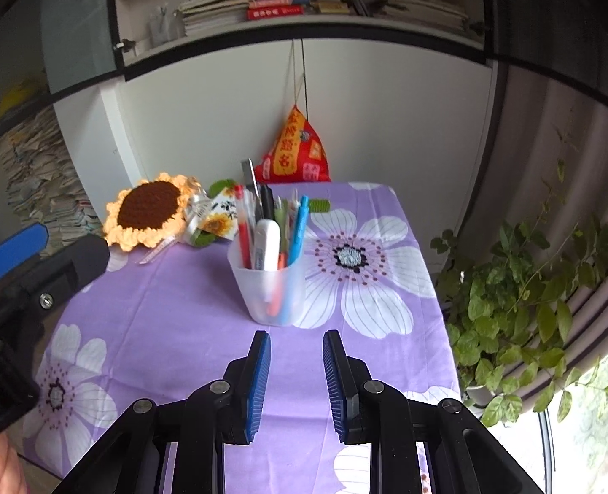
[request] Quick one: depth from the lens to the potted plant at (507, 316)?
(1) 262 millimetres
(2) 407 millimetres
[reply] 2
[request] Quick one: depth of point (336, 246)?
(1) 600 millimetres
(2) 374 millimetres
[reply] 2
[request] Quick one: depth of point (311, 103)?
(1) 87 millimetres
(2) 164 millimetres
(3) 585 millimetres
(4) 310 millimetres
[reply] 3
